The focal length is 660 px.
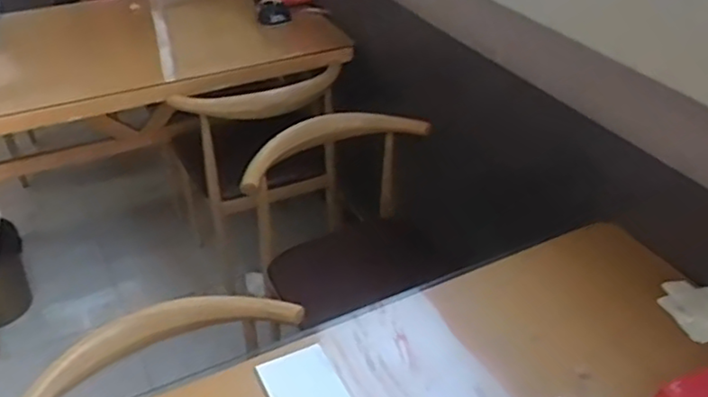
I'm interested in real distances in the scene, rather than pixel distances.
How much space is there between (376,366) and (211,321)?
1.244 meters

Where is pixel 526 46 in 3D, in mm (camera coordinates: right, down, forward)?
(318, -280, 1210)

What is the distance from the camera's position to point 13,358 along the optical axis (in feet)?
6.279

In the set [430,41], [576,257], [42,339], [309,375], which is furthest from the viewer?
[42,339]

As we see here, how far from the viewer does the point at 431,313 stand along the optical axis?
180.5 cm

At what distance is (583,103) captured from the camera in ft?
3.810

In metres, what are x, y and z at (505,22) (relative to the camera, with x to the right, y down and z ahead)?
(0.285, -0.330, 1.235)

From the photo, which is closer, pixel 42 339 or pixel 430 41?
pixel 430 41

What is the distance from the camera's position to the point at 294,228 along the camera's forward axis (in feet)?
6.562

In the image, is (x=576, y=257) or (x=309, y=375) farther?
(x=576, y=257)

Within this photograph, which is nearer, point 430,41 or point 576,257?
point 576,257

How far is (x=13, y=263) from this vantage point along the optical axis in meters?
1.885

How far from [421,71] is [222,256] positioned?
0.811 meters

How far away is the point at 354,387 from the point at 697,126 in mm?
1594

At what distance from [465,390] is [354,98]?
0.890 m

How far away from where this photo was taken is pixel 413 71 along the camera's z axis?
5.502 feet

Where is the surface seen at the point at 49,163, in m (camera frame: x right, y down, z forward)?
(-0.888, -0.102, 1.940)

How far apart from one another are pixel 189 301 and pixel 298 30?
100.6 centimetres

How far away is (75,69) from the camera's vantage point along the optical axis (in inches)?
102.78

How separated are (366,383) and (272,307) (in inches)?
50.25

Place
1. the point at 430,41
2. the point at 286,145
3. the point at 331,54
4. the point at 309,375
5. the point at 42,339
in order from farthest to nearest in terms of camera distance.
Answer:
the point at 42,339 → the point at 331,54 → the point at 430,41 → the point at 286,145 → the point at 309,375

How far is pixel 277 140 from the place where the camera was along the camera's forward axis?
1371 millimetres

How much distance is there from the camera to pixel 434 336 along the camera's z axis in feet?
5.909
